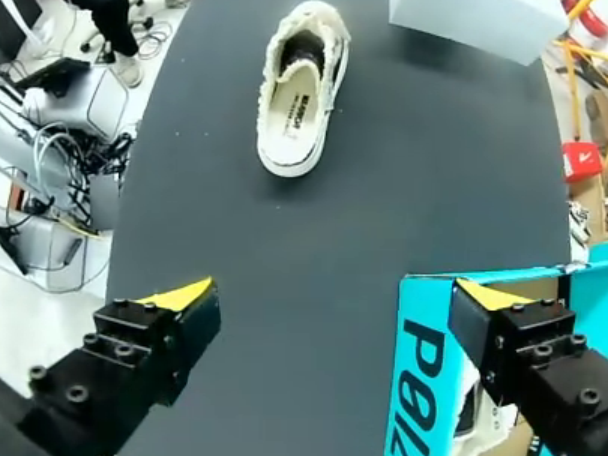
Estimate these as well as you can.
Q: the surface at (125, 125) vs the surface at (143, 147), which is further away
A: the surface at (125, 125)
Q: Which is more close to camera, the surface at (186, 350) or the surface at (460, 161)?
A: the surface at (186, 350)
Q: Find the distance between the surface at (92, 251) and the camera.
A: 97.8 cm
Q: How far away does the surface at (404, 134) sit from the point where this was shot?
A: 39.6 cm
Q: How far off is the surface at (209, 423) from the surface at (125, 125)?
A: 111.2 cm
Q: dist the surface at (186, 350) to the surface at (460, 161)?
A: 41.7 cm
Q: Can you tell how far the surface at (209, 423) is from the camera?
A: 33.7 cm
